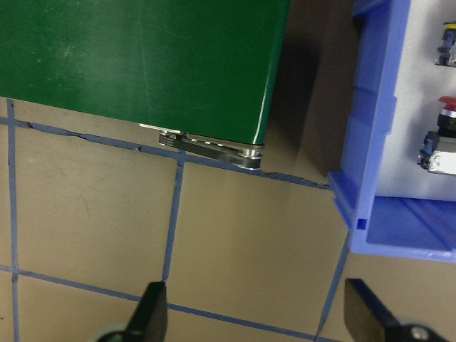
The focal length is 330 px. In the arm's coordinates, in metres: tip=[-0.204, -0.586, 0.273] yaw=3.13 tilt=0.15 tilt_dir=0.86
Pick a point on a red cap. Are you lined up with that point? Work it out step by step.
Red cap: at (445, 100)
Where the gripper would land: (259, 167)
Gap right in the image ≈ 0.190 m
Gap up in the image ≈ 0.081 m
Image right, in the arm's axes = (cos(yaw), sin(yaw)) = (cos(3.13), sin(3.13)) = (-1.000, 0.012)
Image up, in the arm's axes = (-sin(yaw), cos(yaw)) = (-0.012, -1.000)
Move = gap right * image right + gap up * image up = 0.190 * (-1.000, 0.012) + 0.081 * (-0.012, -1.000) = (-0.191, -0.079) m
New position = tip + move = (-0.204, -0.586) + (-0.191, -0.079) = (-0.395, -0.665) m
Distance to move = sqrt((-0.191)^2 + (-0.079)^2) = 0.207 m
Lined up (within 0.02 m)? 0.207 >= 0.02, so no
